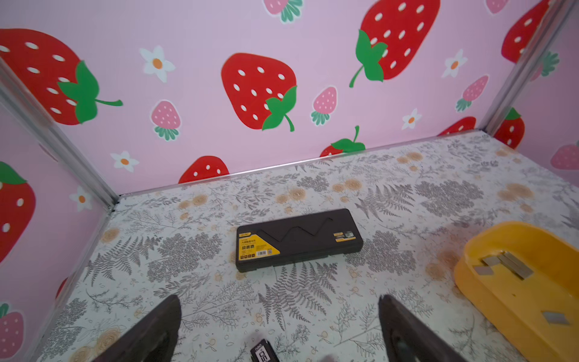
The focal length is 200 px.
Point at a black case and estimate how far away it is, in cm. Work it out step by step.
Location: (318, 235)
Edge pixels: (236, 250), (357, 228)
Size in pixels = sqrt((357 - 236)^2 + (250 - 228)^2) = 123 px
Real size ≈ 24.4 cm
Depth = focal length * real size / size in pixels = 200 * 24.4 / 123 = 39.7 cm
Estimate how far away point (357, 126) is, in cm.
60.3
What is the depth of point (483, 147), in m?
0.581
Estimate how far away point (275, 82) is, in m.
0.493
